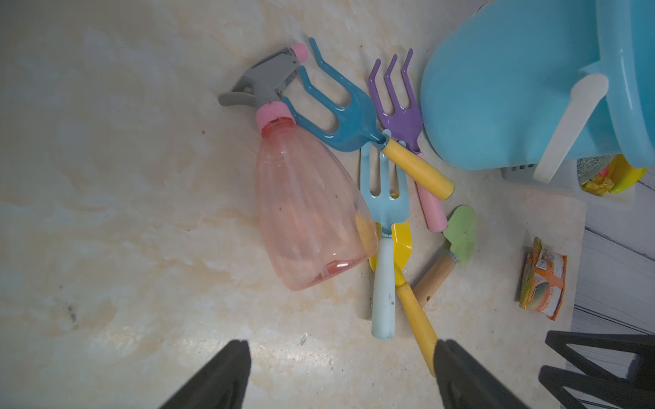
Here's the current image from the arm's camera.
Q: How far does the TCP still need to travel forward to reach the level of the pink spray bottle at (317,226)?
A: 7.0 centimetres
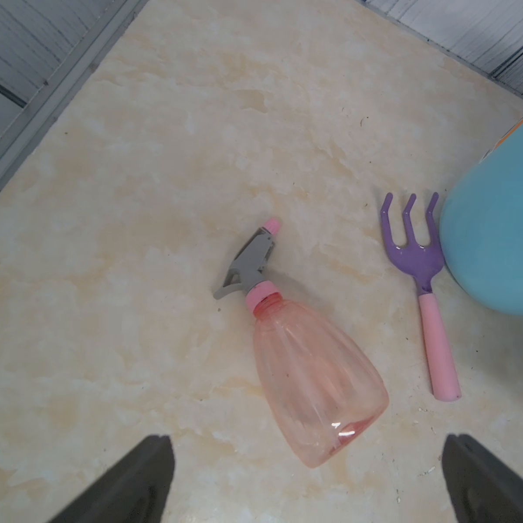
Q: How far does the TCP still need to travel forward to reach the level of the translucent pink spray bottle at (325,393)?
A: 8.4 centimetres
